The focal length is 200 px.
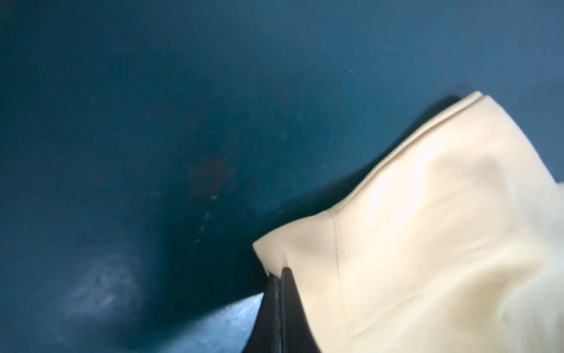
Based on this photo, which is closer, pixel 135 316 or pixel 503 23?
pixel 135 316

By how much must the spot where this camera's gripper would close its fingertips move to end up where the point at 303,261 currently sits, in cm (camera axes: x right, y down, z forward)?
(1.3, -0.9, 0.6)

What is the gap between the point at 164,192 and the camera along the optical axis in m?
0.075

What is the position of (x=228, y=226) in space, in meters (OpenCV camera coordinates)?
(-0.022, 0.022, 0.085)

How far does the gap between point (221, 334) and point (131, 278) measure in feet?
0.153

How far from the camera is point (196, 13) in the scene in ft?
0.232

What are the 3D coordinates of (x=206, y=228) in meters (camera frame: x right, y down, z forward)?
(-0.030, 0.022, 0.082)

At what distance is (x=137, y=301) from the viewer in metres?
0.077

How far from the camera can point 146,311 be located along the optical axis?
0.257ft

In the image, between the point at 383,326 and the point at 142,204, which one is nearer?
the point at 142,204

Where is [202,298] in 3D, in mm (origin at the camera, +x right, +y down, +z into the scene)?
(-33, 51, 86)

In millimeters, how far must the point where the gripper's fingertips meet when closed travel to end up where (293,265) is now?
12

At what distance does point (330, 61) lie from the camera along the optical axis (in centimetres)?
9.2

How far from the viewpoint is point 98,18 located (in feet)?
0.202

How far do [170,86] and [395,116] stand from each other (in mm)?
111

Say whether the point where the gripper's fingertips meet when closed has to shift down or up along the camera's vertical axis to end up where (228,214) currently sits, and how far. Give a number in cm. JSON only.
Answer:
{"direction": "up", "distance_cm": 3.4}

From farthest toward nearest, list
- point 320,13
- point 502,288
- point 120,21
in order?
point 502,288 → point 320,13 → point 120,21

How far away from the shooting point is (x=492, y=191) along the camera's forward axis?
5.60 inches

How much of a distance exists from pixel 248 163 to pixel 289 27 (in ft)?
0.184

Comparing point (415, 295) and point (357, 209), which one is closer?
point (357, 209)

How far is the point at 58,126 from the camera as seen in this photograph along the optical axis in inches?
2.43

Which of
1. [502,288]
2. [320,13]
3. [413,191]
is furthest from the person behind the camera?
[502,288]

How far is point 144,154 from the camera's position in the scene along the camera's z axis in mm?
71

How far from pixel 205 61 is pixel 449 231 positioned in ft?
0.573

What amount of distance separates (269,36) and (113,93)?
0.060m

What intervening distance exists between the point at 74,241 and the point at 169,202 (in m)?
0.031

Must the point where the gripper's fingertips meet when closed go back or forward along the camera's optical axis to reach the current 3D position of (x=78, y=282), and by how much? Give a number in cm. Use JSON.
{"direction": "back", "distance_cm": 2.5}
